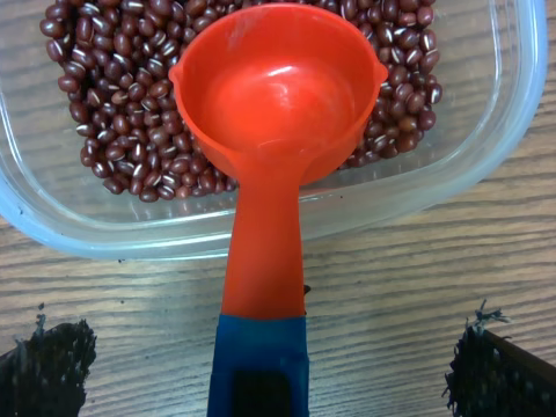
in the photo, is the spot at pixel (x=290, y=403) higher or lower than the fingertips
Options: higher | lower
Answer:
lower
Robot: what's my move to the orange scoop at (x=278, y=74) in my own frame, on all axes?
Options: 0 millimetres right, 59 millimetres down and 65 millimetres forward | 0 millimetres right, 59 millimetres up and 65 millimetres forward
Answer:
0 millimetres right, 59 millimetres up and 65 millimetres forward
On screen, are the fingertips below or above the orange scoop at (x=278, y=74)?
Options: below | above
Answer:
below
